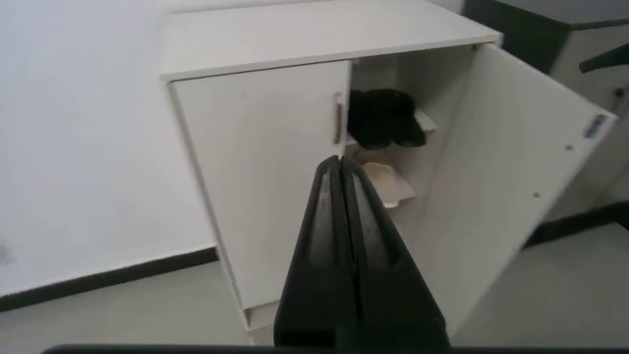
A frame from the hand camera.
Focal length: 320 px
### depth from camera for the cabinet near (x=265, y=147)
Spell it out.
Fifty-one centimetres.

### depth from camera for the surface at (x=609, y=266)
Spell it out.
One hundred fourteen centimetres.

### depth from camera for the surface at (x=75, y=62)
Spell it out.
Sixty-one centimetres.

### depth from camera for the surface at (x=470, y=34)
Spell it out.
Fifty-one centimetres.

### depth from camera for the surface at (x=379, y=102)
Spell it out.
Seventy-two centimetres.

